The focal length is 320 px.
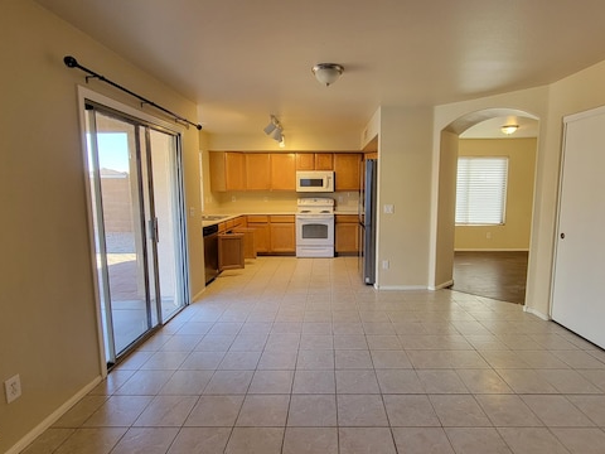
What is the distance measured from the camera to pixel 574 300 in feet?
9.28

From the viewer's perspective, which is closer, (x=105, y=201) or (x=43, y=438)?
(x=43, y=438)

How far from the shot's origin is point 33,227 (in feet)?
6.06

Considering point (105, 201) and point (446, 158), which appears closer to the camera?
point (105, 201)

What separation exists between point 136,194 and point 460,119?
3.63m

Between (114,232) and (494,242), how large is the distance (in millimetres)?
6843

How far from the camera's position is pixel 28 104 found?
1815 mm

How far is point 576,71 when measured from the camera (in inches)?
105

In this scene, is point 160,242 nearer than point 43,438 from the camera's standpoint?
No

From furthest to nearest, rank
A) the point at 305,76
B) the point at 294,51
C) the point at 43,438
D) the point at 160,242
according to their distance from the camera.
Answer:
1. the point at 160,242
2. the point at 305,76
3. the point at 294,51
4. the point at 43,438

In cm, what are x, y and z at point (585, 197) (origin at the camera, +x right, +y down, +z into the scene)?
(253, -26, 267)

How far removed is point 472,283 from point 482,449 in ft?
10.8

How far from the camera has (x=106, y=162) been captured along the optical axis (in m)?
2.52

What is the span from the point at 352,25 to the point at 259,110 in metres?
2.51

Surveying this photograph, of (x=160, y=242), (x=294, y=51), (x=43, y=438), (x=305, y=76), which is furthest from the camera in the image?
(x=160, y=242)

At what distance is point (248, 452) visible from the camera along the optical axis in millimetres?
1670

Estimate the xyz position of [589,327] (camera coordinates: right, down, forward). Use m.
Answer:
(2.54, 0.89, 2.65)

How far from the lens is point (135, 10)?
1.89 meters

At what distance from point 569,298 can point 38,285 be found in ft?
13.6

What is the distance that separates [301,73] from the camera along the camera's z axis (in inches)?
113

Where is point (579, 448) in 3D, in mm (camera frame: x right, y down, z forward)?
(1439, 1148, 1560)

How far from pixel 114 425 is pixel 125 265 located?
1290mm

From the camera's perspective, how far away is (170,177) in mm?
3662
